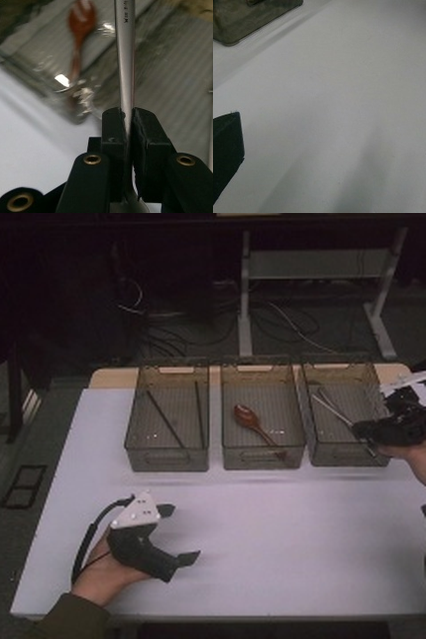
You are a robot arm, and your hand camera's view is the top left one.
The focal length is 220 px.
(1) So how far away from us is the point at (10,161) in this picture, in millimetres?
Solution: 235
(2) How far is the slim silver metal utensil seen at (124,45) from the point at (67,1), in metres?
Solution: 0.282
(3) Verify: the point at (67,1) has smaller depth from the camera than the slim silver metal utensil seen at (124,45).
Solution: No
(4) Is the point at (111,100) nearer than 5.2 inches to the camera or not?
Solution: No
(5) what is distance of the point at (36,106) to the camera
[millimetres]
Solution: 265
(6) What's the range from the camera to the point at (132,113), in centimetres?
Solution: 9.7
